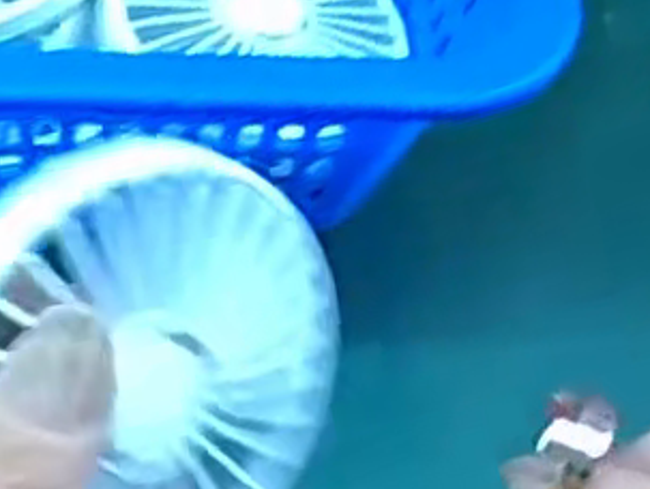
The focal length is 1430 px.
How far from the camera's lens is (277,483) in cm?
28.5

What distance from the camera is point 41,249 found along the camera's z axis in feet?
0.770

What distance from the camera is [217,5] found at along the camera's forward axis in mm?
401

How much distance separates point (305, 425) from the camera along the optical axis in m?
0.287

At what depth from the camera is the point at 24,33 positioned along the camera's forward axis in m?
0.387

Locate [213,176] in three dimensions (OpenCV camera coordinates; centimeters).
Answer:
(-2.0, -1.2, 25.2)

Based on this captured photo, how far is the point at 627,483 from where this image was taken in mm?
246

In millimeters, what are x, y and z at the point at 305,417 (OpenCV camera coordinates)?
(-4, 35, 288)

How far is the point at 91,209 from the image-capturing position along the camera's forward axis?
23.9 cm

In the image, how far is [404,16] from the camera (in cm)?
42.0

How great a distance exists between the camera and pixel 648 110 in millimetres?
499

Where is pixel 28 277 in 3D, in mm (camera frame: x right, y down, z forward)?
(-49, 6, 232)
